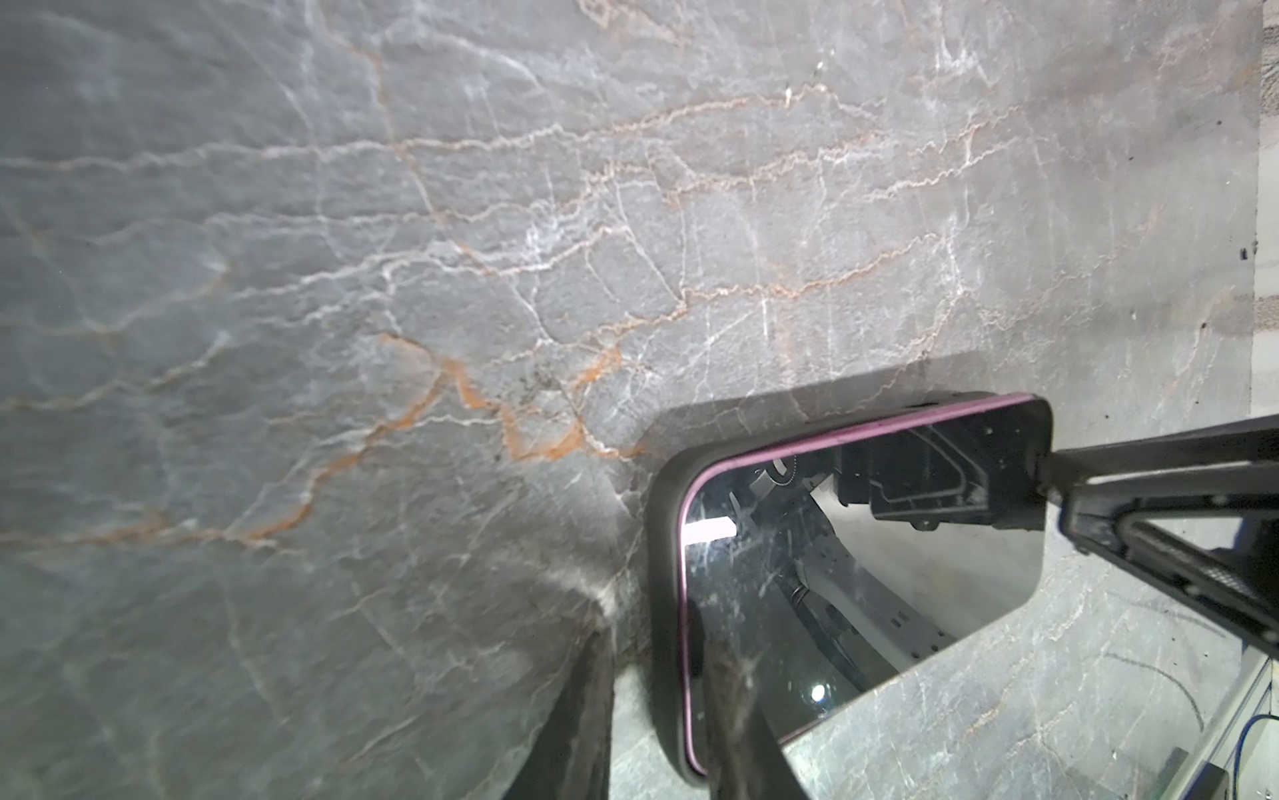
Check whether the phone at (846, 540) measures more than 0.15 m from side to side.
No
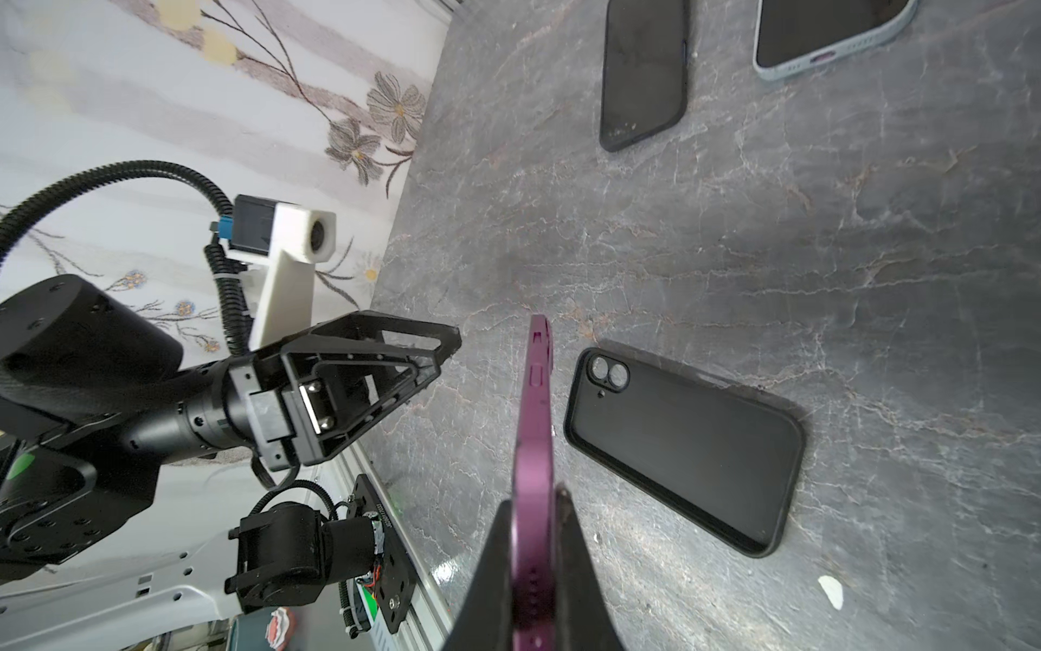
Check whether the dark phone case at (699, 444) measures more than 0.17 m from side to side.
No
